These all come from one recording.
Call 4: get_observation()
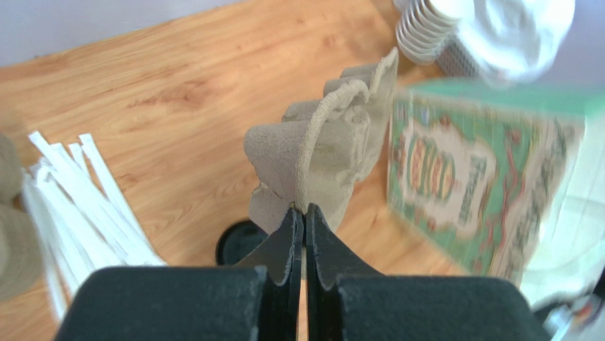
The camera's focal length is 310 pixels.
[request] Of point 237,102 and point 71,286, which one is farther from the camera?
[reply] Point 237,102.
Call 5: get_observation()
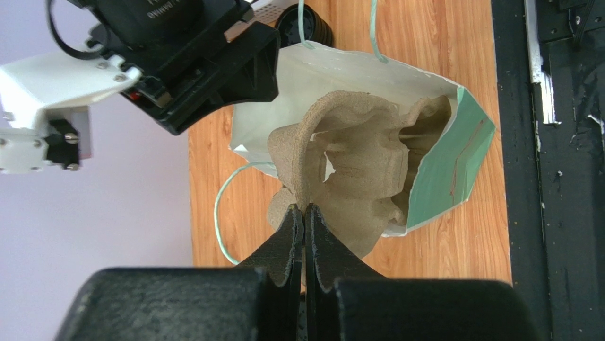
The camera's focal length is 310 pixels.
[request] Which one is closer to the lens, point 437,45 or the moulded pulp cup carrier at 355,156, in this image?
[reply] The moulded pulp cup carrier at 355,156.
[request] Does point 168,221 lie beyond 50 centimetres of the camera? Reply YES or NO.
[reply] YES.
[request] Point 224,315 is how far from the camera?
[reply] About 3.0 centimetres.
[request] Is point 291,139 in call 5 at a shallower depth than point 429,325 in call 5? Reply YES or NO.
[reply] NO.
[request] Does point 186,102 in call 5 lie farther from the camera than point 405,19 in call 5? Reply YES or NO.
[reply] NO.
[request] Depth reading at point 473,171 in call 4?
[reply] About 34.7 centimetres.
